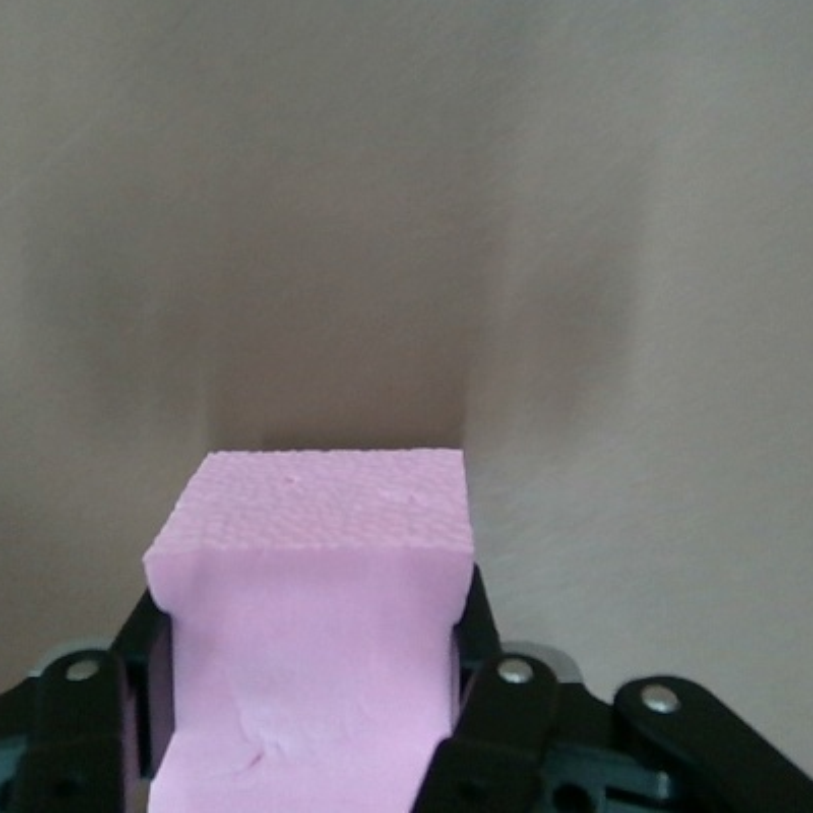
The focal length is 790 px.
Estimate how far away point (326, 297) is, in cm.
18.9
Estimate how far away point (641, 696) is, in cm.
10.8
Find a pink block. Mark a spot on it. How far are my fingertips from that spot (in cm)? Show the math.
Where the fingertips would meet: at (318, 631), depth ≈ 16.4 cm
Pink block: at (309, 570), depth ≈ 12.9 cm
Ahead = object depth - fingertip depth = 12.9 - 16.4 = -3.5 cm
Right of the fingertips ≈ 0.1 cm
Down from the fingertips ≈ -2.3 cm
Distance = √(ahead² + right² + down²) = √((-3.5)² + 0.1² + (-2.3)²) = 4.2 cm
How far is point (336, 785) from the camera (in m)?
0.14
